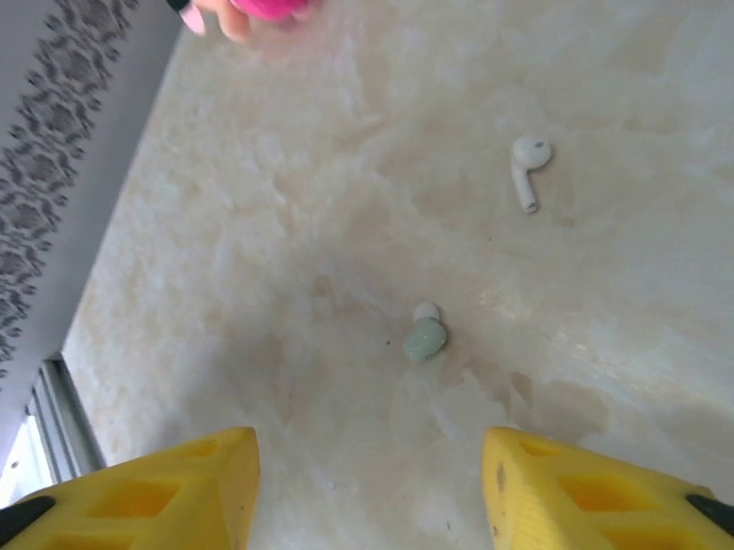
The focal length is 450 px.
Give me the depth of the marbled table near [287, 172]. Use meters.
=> About 0.316 meters
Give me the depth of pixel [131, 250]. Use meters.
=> About 0.467 meters
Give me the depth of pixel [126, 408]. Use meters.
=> About 0.411 meters
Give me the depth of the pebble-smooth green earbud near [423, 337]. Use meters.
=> About 0.207 meters
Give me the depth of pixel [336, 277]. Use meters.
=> About 0.266 meters
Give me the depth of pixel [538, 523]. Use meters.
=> About 0.065 meters
